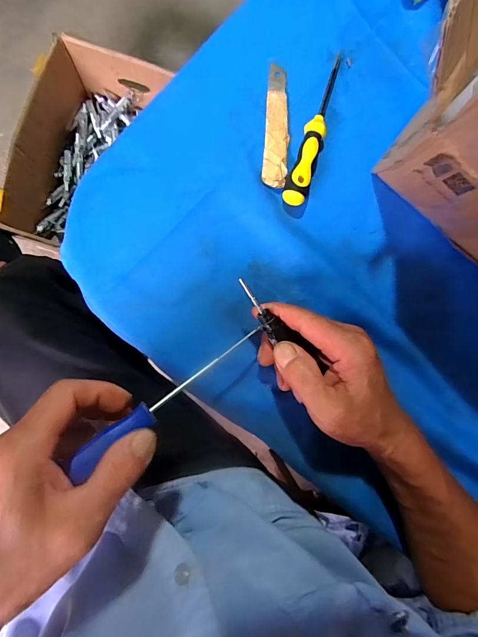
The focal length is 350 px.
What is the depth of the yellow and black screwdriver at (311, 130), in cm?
32.4
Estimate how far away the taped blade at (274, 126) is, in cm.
32.5
